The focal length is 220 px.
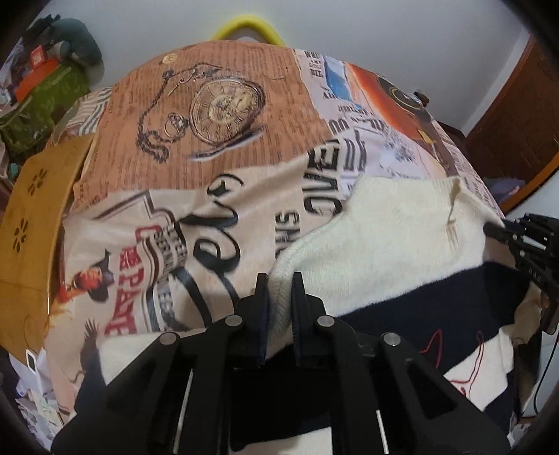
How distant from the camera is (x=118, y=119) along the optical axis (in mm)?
272

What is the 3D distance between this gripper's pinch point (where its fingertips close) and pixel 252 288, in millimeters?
56

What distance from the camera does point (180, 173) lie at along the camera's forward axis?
275 millimetres

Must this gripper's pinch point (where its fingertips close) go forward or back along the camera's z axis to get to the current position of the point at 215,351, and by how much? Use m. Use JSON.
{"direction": "back", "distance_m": 0.071}

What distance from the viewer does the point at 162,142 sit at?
27.8 cm

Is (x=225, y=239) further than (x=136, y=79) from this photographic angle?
No

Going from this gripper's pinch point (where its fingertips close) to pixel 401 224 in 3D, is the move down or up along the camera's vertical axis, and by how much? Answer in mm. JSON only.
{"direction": "up", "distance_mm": 36}

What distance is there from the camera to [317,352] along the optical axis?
0.06 m

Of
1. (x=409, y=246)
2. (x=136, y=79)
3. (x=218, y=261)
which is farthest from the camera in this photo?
(x=136, y=79)

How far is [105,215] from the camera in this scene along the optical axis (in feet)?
0.70

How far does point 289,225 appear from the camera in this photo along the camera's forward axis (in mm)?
206

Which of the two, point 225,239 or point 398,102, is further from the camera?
point 398,102

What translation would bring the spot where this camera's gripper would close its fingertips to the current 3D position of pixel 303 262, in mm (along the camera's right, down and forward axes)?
(16, -11, 7)

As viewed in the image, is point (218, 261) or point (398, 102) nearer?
point (218, 261)

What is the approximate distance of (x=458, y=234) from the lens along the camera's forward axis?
0.17 metres

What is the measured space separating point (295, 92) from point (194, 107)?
0.18 meters

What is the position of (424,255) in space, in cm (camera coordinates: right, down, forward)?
(13.0, 2.6, 16.1)

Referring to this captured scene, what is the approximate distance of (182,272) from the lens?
0.605ft

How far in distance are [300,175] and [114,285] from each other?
0.24m

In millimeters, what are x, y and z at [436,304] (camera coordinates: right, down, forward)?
(140, 71, 146)

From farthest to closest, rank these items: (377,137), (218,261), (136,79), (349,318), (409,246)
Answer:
(136,79), (377,137), (218,261), (409,246), (349,318)

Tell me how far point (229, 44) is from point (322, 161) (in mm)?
415

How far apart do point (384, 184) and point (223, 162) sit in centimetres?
21.1

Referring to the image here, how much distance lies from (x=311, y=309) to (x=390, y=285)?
3.62 inches

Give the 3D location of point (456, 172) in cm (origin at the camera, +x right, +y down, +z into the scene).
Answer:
(34.4, -10.4, 30.5)

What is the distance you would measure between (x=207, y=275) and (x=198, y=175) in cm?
16.2

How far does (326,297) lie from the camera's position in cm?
13.0
